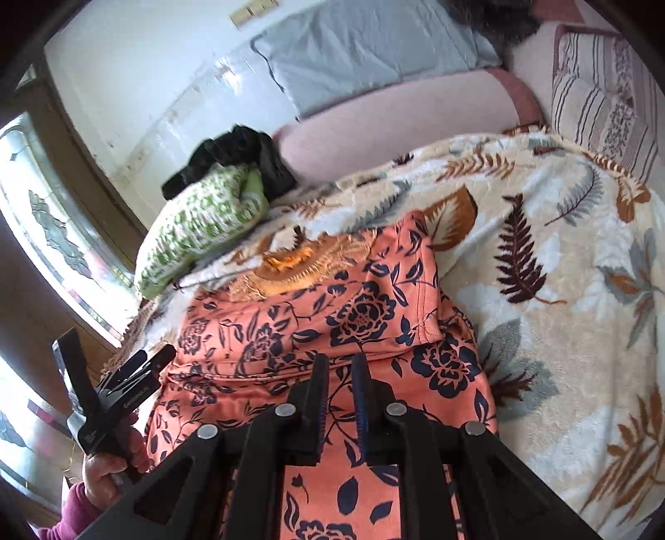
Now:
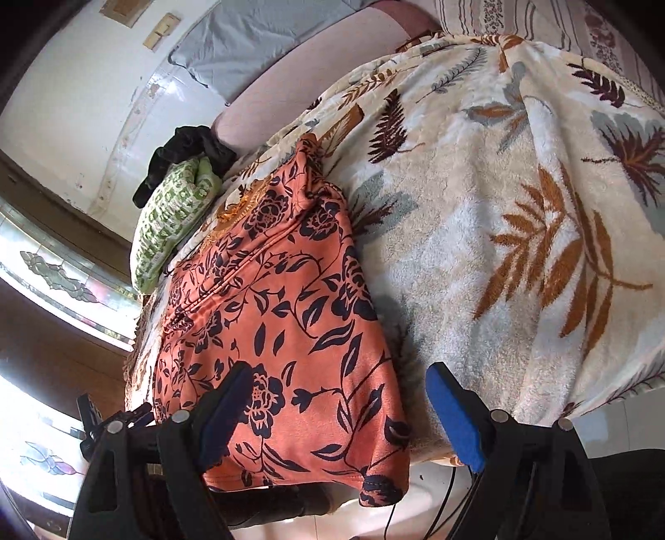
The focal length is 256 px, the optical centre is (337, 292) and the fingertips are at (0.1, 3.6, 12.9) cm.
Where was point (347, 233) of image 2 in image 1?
[493, 411]
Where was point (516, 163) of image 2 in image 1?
[638, 367]
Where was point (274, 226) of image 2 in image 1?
[373, 339]
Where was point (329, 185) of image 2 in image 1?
[462, 316]
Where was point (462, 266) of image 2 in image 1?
[584, 474]
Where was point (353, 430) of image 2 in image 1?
out of view
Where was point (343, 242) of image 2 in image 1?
[488, 423]
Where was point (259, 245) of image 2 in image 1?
[346, 356]
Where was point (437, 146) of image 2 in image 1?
[575, 310]
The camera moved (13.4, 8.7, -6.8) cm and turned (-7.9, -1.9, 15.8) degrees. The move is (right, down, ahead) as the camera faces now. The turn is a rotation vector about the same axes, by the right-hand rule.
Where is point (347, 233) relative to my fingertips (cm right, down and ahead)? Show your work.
Same point in image 1: (493, 411)
Lens distortion: too large to triangulate
Depth ≈ 22.7 cm
Right of the camera ≈ 0.9 cm
Down from the camera ≈ -5.4 cm
From the fingertips = (right, down, depth) − fingertips = (0.9, -5.4, 22.7) − (0.1, 3.6, 12.9) = (0.8, -9.0, 9.8) cm
Would closing now pinch that exact spot? no
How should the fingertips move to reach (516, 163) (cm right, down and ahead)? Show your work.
Same point in image 1: (638, 367)
Lens distortion: too large to triangulate
Depth ≈ 15.6 cm
Right of the camera ≈ 15.2 cm
Down from the camera ≈ -11.0 cm
From the fingertips = (right, down, depth) − fingertips = (15.2, -11.0, 15.6) − (0.1, 3.6, 12.9) = (15.1, -14.6, 2.7) cm
Would closing now pinch that exact spot? no
